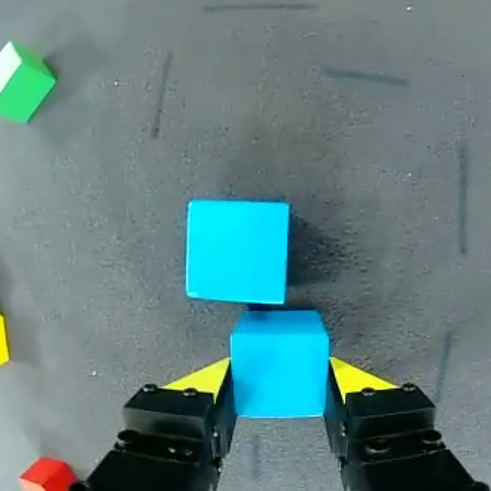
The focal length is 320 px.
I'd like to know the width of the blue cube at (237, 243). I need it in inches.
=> 1.2
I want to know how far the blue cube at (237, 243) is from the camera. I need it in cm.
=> 8.9
